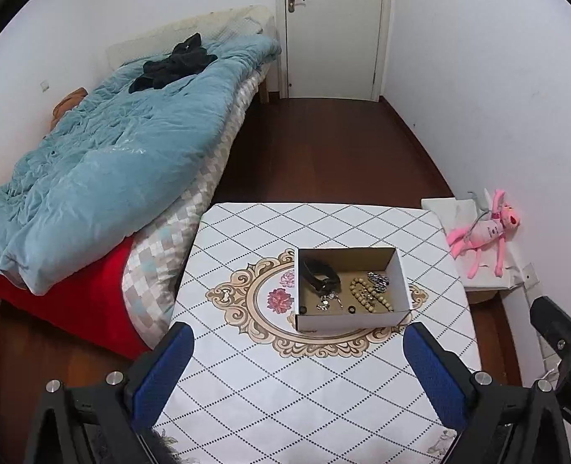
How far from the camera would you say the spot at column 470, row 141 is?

0.927 metres

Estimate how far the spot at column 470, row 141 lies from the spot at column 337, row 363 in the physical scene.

1.172 metres

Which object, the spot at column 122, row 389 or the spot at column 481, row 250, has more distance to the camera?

The spot at column 481, row 250

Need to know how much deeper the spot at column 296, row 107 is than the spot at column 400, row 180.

0.664 metres

